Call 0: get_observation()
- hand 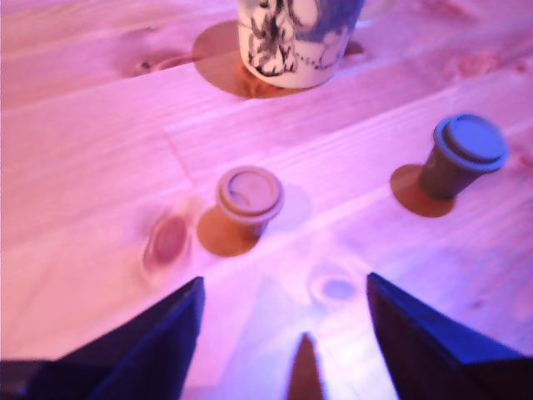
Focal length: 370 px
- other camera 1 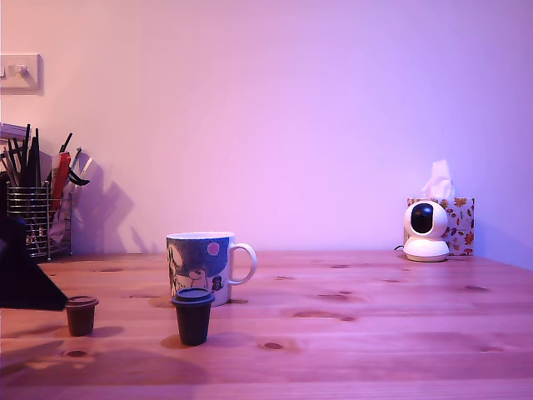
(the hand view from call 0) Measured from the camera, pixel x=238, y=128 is 0.230 meters away.
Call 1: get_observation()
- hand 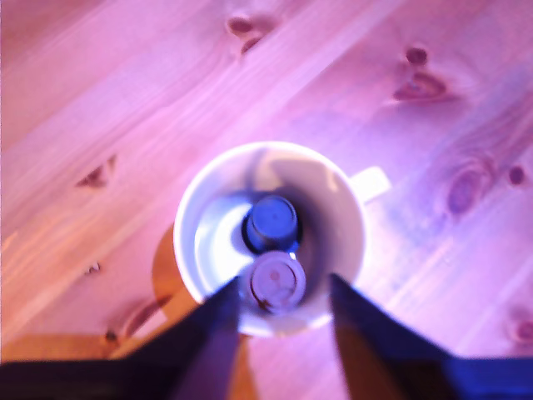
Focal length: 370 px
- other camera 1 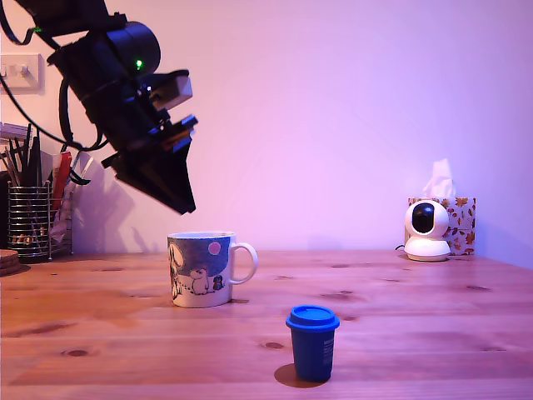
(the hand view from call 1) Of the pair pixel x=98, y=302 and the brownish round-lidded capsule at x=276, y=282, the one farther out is pixel x=98, y=302.
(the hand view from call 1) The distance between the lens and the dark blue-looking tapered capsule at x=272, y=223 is 0.194 meters.
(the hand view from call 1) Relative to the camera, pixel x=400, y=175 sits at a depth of 0.256 meters.
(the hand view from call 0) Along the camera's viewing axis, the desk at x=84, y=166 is 0.202 meters out.
